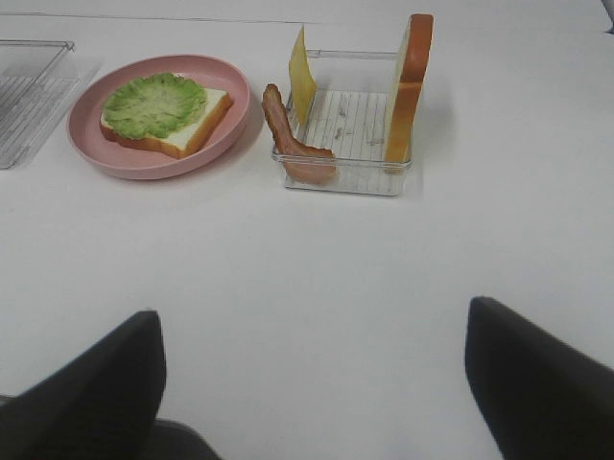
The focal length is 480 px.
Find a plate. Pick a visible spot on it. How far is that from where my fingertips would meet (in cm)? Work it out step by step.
Where the fingertips would meet: at (307, 336), depth ≈ 12.0 cm
Plate: at (120, 162), depth ≈ 52.1 cm
Forward = object depth - fingertip depth = 52.1 - 12.0 = 40.1 cm
Right of the fingertips ≈ -20.2 cm
Down from the fingertips ≈ -8.5 cm
Distance = sqrt(forward^2 + right^2 + down^2) = sqrt(40.1^2 + (-20.2)^2 + (-8.5)^2) = 45.7 cm
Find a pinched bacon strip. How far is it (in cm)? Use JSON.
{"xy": [318, 174], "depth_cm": 46.6}
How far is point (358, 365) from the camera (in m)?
0.365
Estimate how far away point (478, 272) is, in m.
0.414
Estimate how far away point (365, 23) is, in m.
0.696
